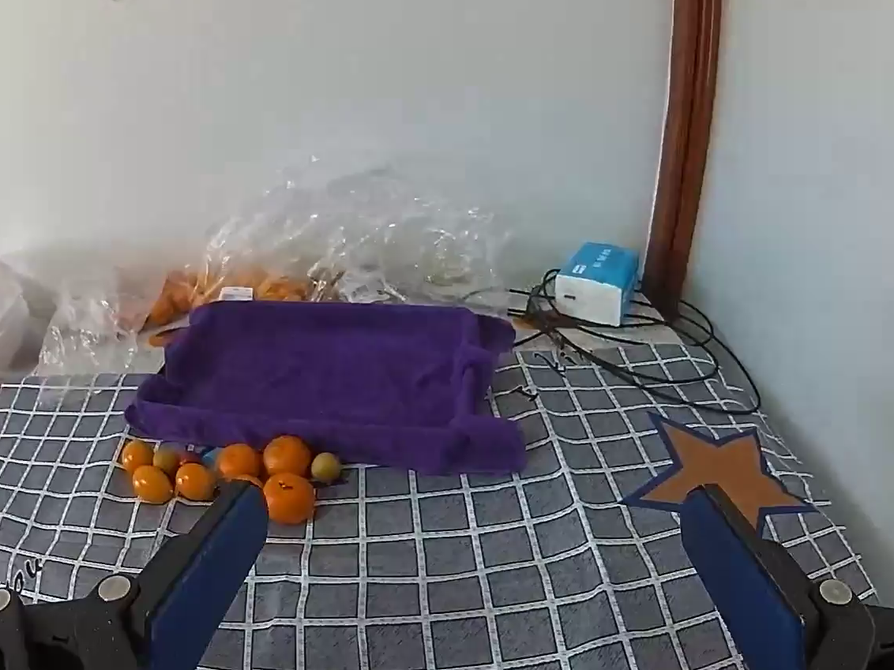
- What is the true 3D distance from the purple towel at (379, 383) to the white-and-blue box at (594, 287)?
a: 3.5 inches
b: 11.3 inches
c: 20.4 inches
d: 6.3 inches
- b
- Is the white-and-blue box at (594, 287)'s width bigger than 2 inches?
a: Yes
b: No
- a
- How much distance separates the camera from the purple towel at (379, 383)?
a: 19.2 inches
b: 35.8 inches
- a
